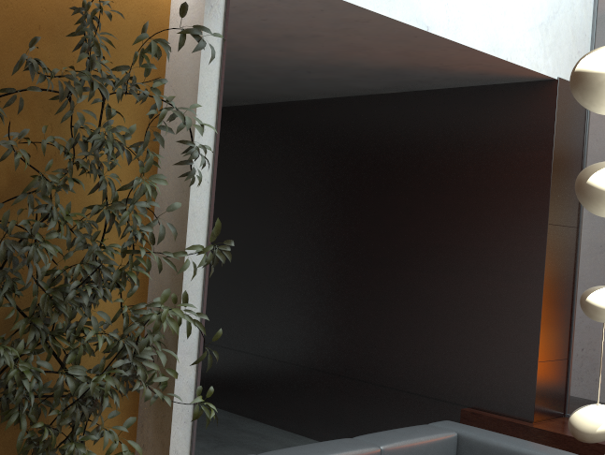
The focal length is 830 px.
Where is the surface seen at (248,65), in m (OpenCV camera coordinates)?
(-0.40, -1.20, 6.12)

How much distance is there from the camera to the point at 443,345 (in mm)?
6440

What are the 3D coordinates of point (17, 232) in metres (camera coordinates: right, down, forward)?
(-1.07, 0.02, 3.05)

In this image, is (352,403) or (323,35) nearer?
(323,35)

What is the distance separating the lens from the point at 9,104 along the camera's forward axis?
3.09 m

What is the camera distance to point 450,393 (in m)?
6.38

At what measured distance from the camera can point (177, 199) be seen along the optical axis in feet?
12.0

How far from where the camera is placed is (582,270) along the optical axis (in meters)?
6.24

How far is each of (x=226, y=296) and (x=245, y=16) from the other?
13.0 feet

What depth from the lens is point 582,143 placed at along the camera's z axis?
625 centimetres

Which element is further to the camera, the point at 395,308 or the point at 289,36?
the point at 395,308

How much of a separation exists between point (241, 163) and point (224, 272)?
1.10m

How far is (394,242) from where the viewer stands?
6.81 metres

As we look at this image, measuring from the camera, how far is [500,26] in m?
5.38

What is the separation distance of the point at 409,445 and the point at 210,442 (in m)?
2.54

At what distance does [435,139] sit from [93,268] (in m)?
3.94

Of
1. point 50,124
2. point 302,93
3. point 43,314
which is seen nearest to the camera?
point 43,314

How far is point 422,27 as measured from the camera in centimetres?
478

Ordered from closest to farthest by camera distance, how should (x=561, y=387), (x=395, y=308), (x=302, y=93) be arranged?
(x=561, y=387), (x=395, y=308), (x=302, y=93)

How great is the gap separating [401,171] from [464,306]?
3.97ft

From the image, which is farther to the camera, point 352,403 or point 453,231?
point 352,403

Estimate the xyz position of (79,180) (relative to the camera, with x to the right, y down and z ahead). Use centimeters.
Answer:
(-88, -19, 320)

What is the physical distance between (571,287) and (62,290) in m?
4.23
